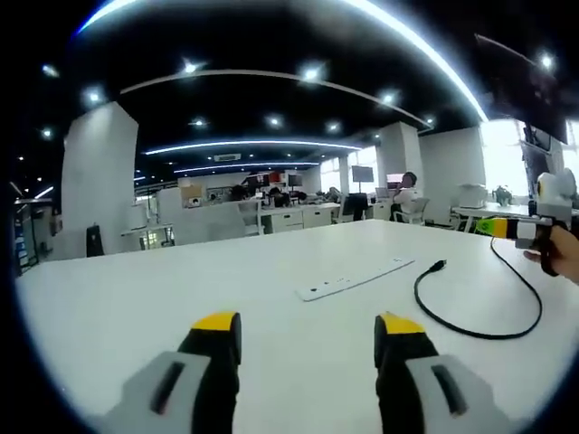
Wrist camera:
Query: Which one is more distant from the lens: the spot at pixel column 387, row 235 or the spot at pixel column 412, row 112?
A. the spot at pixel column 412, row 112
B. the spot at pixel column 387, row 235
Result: A
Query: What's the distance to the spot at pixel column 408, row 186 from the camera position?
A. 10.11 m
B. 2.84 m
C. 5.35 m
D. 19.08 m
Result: B
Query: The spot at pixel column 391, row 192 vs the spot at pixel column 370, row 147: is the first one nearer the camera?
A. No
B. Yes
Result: B
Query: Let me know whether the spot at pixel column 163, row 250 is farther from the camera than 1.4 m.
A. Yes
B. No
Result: B
